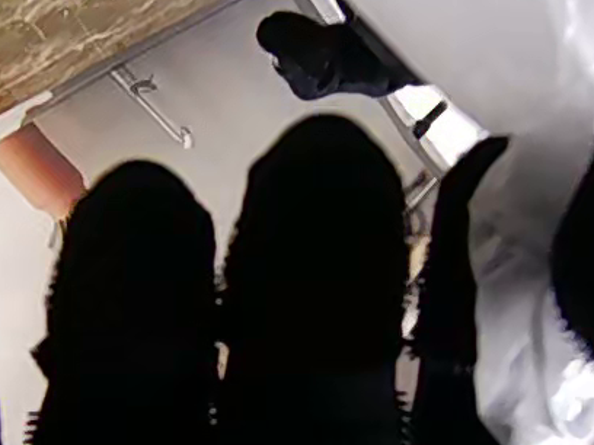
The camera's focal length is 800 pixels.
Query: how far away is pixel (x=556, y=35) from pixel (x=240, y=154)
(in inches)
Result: My estimate is 36.3 inches.
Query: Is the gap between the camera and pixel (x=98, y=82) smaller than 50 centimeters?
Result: no
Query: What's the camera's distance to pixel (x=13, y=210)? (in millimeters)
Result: About 815 millimeters from the camera.
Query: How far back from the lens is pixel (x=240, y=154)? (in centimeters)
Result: Roughly 101.3 centimeters.
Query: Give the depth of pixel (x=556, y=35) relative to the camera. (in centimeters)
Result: Looks like 9.8 centimeters.
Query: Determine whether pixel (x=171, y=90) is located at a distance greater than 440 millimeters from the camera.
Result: yes
